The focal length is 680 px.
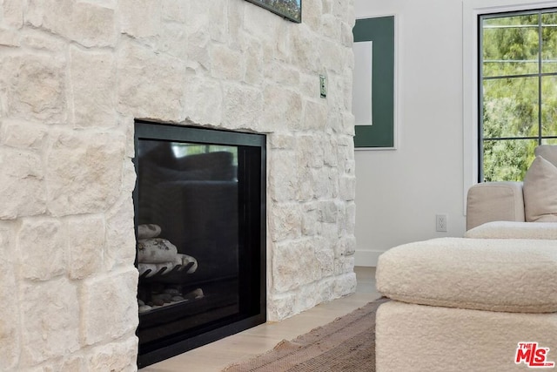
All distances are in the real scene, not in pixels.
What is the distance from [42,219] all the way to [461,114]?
12.3 feet

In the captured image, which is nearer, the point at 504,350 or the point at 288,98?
the point at 504,350

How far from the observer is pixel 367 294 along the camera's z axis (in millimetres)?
3943

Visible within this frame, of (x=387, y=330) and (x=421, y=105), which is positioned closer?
(x=387, y=330)

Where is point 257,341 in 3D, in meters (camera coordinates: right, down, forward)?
(-0.09, 0.63, 2.75)

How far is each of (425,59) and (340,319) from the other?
2617 mm

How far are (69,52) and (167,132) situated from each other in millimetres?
576

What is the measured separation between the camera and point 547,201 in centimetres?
329

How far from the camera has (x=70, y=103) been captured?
1.90 metres

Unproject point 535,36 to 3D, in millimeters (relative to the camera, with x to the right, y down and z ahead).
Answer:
(1841, -1071, 4867)

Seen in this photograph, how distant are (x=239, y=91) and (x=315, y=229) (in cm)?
101

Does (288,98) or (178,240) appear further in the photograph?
(288,98)

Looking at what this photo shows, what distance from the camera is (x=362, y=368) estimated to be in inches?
89.4

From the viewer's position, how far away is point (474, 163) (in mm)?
4926

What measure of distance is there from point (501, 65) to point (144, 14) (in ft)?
11.4

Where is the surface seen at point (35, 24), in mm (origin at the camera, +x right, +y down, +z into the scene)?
(-638, -422, 1783)

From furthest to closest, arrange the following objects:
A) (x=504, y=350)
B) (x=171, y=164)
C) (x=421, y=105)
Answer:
(x=421, y=105) → (x=171, y=164) → (x=504, y=350)

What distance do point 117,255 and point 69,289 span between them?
0.71 feet

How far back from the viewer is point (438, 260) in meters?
1.63

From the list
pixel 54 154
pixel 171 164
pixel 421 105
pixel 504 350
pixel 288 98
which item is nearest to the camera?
pixel 504 350

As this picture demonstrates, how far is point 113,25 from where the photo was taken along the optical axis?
207cm

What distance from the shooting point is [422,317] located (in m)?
1.63

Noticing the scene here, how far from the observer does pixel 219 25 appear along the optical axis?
2648mm
